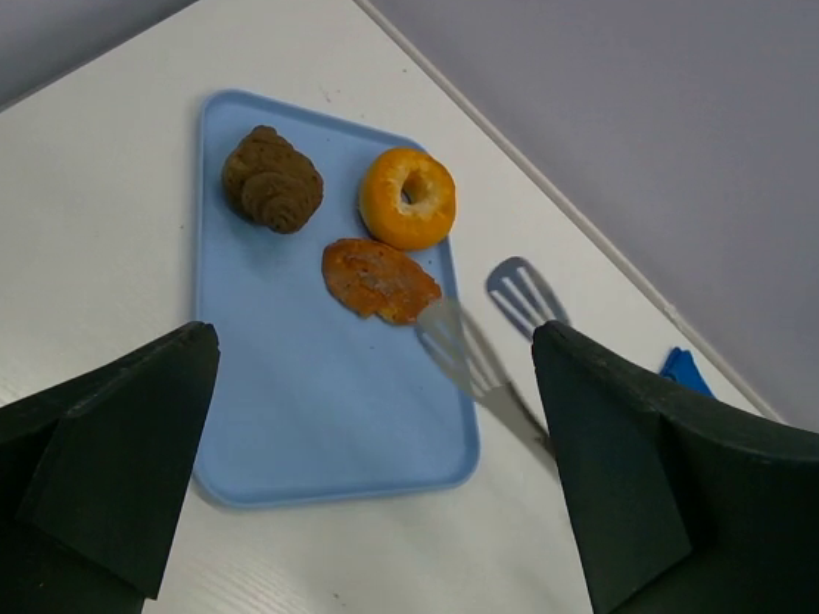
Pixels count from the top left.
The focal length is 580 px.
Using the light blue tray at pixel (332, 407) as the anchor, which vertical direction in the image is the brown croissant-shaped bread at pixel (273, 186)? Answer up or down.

up

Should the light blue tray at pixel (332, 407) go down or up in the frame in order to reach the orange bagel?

up

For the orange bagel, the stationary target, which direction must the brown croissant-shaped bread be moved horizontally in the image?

right

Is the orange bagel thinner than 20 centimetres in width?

yes

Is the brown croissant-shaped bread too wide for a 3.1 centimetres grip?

yes

